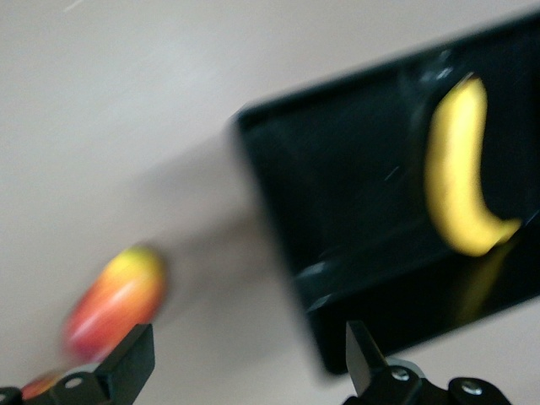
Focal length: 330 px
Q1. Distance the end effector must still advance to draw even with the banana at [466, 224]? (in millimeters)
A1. Something like 165 millimeters.

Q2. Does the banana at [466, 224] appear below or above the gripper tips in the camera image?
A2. The banana at [466, 224] appears above the gripper tips in the camera image.

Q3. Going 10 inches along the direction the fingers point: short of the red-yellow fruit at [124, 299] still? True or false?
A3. False

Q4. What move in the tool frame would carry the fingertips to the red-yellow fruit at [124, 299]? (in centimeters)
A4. The gripper should go 12.1 centimeters left, 3.1 centimeters down and 12.2 centimeters forward.

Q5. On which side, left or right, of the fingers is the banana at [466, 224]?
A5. Should be right.

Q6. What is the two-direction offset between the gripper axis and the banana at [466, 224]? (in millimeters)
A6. Aligning the claw with the banana at [466, 224] in the gripper frame takes 204 millimeters right and 30 millimeters up.

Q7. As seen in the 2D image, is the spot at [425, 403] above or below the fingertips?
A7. The spot at [425, 403] appears below the fingertips in the 2D image.

